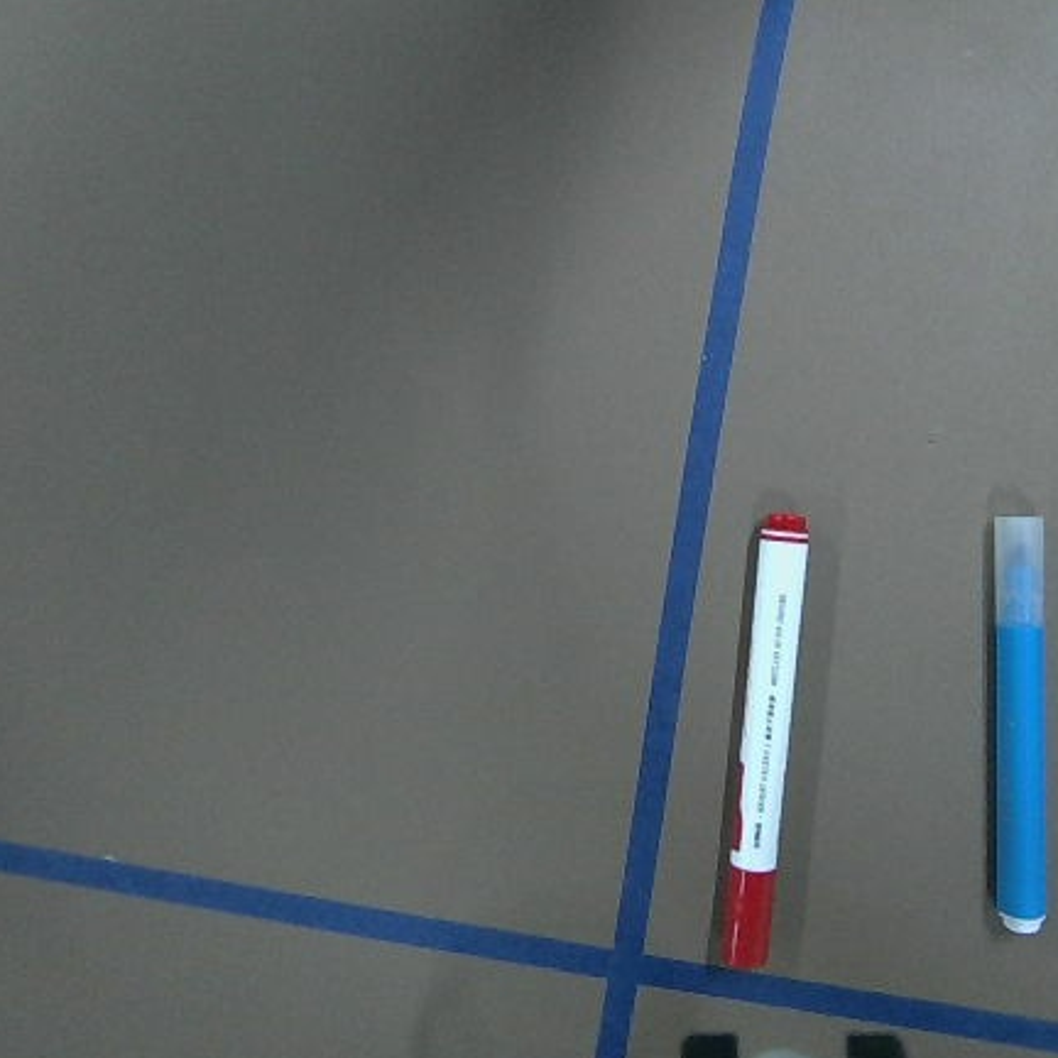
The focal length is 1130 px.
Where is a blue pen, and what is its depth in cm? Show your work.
Pixel: (1017, 535)
Edges: (1021, 517), (1021, 931)
Span in the image = 931 - 517 = 414 px
True span ≈ 13.2 cm
Depth = focal length × true span / span in the image = 1130 × 13.2 / 414 = 36.0 cm
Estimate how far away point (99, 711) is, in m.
0.368
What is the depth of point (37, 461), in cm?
36.8
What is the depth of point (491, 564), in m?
0.369
